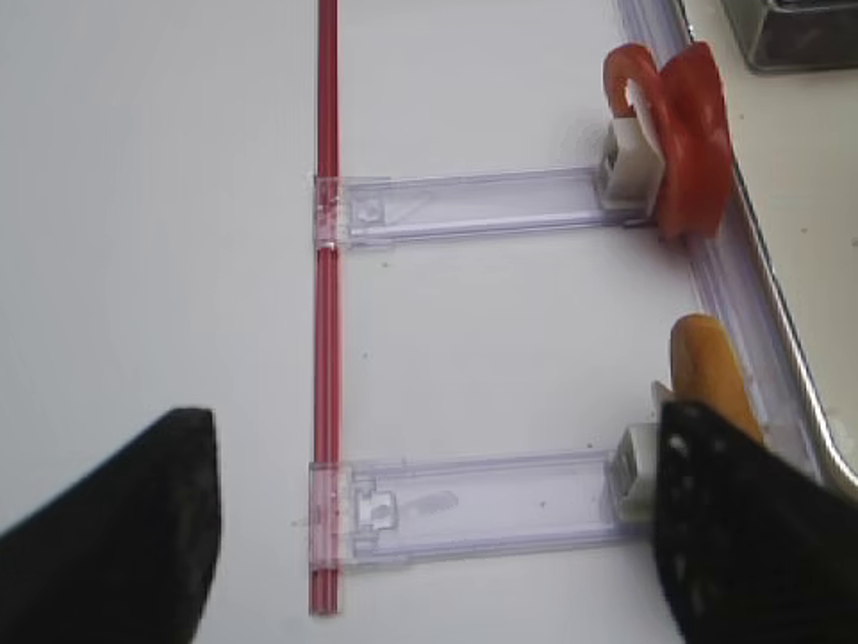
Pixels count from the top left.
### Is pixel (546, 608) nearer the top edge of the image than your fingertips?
No.

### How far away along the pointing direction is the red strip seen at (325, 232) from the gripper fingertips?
232 mm.

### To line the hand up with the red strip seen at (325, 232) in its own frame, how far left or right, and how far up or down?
42 mm left, 47 mm down.

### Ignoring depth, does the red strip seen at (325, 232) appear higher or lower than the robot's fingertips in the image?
Higher.

